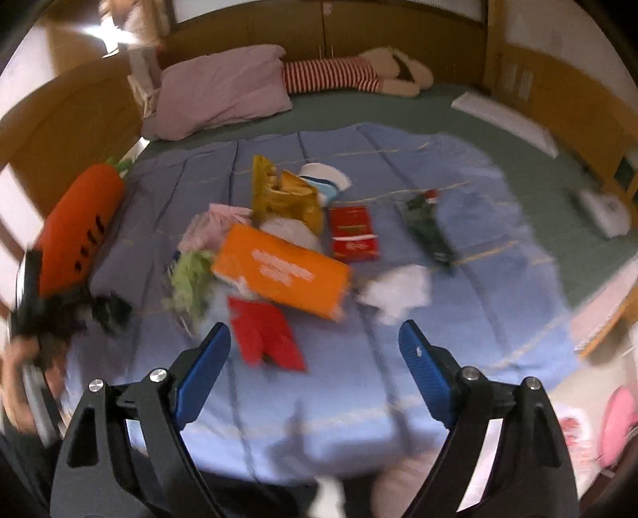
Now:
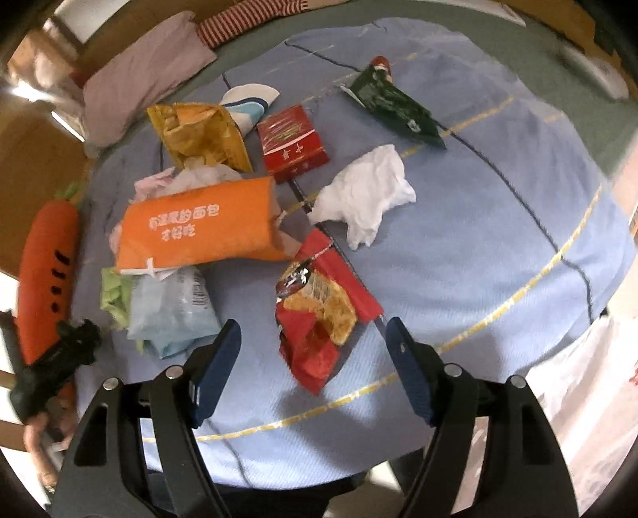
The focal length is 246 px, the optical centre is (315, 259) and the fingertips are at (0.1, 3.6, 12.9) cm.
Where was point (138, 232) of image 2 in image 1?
[240, 252]
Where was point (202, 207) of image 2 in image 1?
[299, 267]
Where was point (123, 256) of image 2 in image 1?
[222, 262]
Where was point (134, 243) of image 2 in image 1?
[234, 258]
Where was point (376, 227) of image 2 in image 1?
[397, 316]
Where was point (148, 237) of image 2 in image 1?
[247, 261]
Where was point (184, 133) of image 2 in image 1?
[284, 196]
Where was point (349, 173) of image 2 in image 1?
[390, 277]
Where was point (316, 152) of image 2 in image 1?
[371, 253]
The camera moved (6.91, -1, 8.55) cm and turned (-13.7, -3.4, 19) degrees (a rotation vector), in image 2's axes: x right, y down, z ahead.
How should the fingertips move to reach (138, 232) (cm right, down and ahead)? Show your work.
In image 1: (240, 252)
Lens distortion: too large to triangulate
Depth ≈ 15.6 cm
Right of the camera ≈ -14.0 cm
Down from the camera ≈ -2.1 cm
Offset = (right, down, depth) - fingertips = (-14.0, -2.1, 15.6) - (0.1, 3.6, 12.9) = (-14.1, -5.7, 2.7) cm
If I closed now, would that point be between the fingertips? no
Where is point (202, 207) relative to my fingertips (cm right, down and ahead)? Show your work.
In image 1: (299, 267)
Lens distortion: too large to triangulate
Depth ≈ 15.5 cm
Right of the camera ≈ -7.8 cm
Down from the camera ≈ -3.6 cm
Offset = (right, down, depth) - fingertips = (-7.8, -3.6, 15.5) - (0.1, 3.6, 12.9) = (-7.9, -7.2, 2.6) cm
If I closed now, would that point be between the fingertips? no
